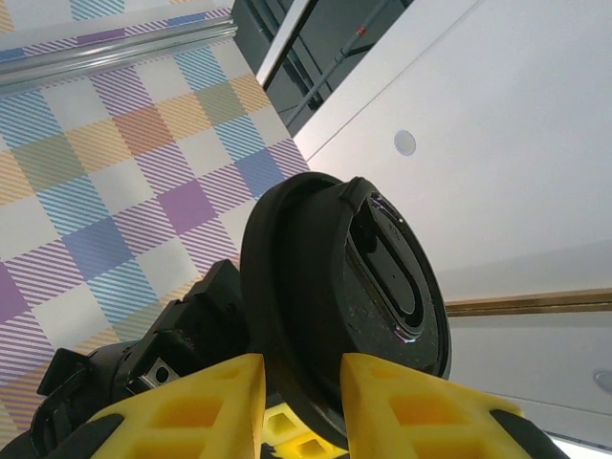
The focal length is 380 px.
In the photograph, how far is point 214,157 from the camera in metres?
0.784

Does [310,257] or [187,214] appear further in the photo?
[187,214]

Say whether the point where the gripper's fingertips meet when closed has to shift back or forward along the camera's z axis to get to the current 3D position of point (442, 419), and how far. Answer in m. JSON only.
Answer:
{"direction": "back", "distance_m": 0.025}

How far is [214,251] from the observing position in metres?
0.741

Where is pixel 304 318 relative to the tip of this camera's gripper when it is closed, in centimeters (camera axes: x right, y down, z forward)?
(0.0, -0.9, 1.8)

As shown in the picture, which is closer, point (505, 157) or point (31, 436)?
point (31, 436)

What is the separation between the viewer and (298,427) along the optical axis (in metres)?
0.135

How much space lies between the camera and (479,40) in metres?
1.138

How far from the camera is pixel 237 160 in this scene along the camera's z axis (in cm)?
80.2

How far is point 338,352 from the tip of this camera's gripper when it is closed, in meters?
0.015

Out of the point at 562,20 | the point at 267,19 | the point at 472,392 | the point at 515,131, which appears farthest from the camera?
the point at 267,19

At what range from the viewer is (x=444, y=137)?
141.8cm

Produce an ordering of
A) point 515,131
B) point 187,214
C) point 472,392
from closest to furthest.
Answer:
1. point 472,392
2. point 187,214
3. point 515,131

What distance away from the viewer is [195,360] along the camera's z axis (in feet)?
0.521

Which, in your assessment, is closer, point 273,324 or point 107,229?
point 273,324

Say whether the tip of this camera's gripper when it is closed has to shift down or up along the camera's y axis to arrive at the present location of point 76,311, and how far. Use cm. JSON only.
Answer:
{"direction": "down", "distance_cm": 10.1}

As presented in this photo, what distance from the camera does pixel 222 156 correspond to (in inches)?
31.14

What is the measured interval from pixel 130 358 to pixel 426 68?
144.0cm

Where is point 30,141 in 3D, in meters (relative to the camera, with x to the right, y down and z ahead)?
(-0.480, -0.159, 0.659)

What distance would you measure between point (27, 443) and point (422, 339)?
237 millimetres

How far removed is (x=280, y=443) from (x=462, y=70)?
4.456 feet

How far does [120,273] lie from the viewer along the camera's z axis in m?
0.669

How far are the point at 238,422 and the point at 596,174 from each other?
4.348 feet

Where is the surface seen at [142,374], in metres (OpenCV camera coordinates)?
(-0.061, 0.056, 0.145)

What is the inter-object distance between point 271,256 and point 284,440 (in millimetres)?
74

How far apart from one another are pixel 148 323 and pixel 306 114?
2.074m

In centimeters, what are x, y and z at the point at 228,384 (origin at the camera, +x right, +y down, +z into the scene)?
(-1.4, 3.0, 7.3)
